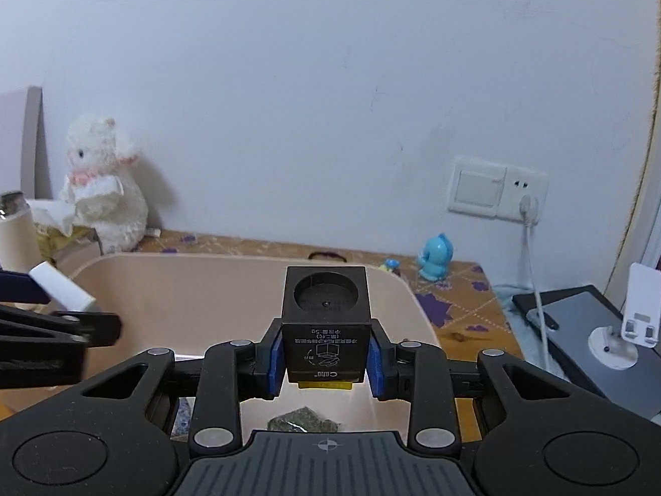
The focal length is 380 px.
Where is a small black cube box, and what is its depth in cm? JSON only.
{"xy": [325, 321], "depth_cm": 11.9}
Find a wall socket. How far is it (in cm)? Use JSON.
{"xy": [498, 188], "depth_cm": 55.4}
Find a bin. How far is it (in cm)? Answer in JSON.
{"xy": [179, 286], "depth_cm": 33.5}
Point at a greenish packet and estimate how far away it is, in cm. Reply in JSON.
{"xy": [304, 420], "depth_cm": 27.9}
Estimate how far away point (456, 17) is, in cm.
45.5
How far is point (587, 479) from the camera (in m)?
0.039
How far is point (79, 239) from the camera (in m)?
0.463
